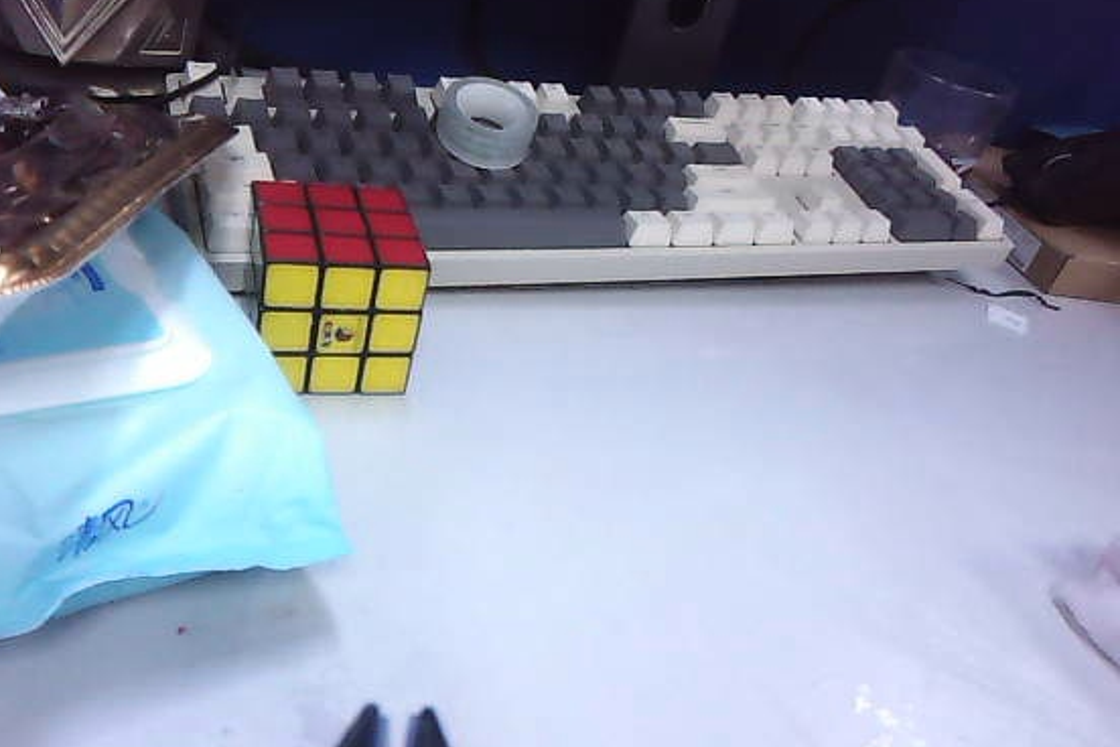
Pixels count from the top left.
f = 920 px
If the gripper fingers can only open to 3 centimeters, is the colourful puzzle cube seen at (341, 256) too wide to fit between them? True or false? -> True
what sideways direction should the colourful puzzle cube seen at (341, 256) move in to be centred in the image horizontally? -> Right
